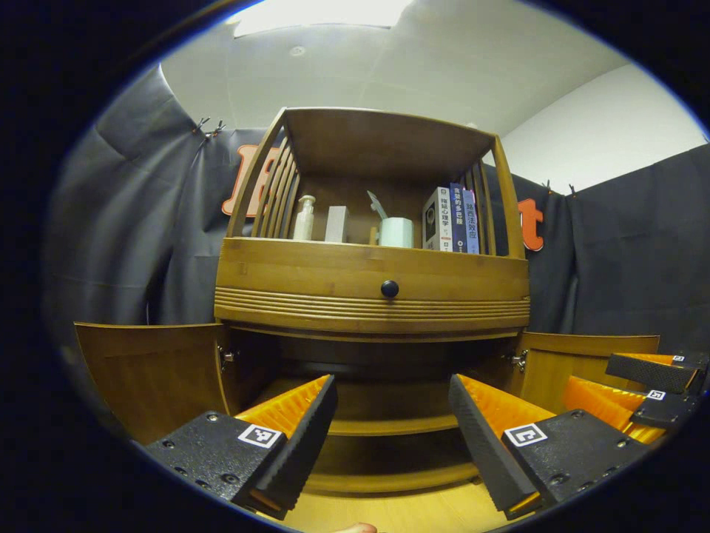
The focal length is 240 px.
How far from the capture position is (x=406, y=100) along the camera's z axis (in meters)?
1.57

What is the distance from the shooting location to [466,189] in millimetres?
638

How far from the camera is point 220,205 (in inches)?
27.96

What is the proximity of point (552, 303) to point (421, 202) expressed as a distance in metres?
0.71

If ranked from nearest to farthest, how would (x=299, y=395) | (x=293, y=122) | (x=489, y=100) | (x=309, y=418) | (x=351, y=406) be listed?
(x=309, y=418), (x=299, y=395), (x=351, y=406), (x=293, y=122), (x=489, y=100)

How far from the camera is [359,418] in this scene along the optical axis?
1.216 feet

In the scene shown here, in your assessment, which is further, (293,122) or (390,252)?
(293,122)

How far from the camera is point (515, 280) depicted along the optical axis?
32.9cm

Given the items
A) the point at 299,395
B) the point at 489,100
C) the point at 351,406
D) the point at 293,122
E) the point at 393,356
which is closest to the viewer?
the point at 299,395

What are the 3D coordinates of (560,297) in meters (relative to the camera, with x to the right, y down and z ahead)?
(0.837, 0.147, 0.699)

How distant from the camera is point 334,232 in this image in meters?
0.65

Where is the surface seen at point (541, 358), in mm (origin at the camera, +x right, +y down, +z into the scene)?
(288, 171, 264)

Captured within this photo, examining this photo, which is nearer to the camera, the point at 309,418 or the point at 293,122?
the point at 309,418

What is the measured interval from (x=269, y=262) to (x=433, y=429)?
1.393 ft

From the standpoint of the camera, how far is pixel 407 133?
0.53 meters

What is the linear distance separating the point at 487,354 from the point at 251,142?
1.12 meters

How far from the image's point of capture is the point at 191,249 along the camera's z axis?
2.102 feet

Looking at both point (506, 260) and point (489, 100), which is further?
point (489, 100)

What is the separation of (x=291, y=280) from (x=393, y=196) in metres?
0.57

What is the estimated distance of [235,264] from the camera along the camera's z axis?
33.0 cm

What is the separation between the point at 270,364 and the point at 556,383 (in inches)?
25.60

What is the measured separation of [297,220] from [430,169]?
444mm

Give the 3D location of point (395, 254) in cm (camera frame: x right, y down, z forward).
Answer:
(5.7, -2.0, 33.4)
